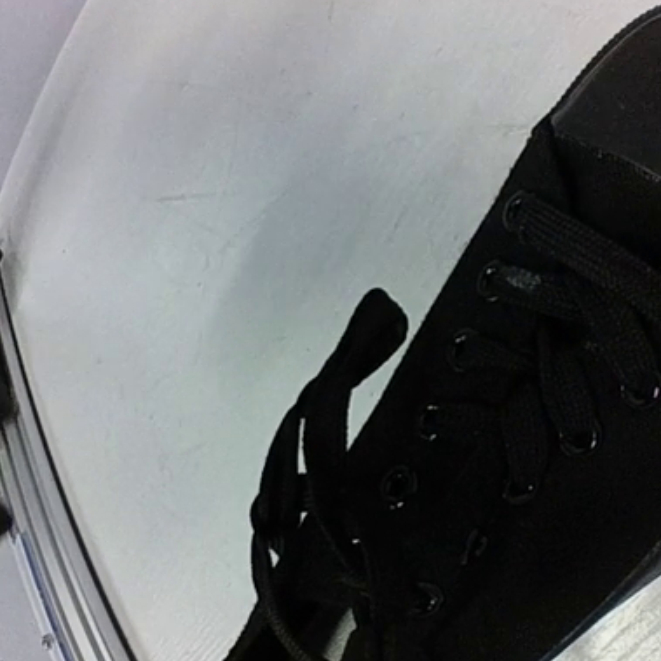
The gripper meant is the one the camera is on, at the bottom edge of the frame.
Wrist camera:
**How much should the hand move in the plane at right angles to the fingers to point right at the shoe?**
right by 0.042 m and up by 0.036 m

**Along the approach axis only, how far from the fingertips to the shoe?**
0.036 m

